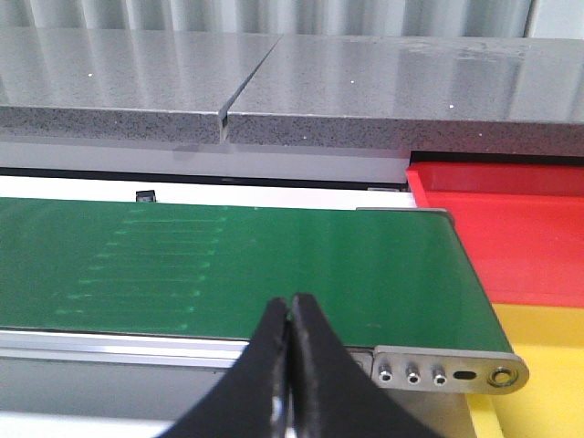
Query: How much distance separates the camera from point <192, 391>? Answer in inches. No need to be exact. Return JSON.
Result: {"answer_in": 10}
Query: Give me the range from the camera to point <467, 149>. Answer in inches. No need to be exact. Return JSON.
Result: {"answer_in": 20}
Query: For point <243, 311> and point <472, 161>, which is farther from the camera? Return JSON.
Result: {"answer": "point <472, 161>"}
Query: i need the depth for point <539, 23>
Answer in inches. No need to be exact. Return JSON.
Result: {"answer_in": 39}
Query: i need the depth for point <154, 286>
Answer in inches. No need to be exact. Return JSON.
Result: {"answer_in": 11}
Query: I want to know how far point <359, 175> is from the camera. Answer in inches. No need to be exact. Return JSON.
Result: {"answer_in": 22}
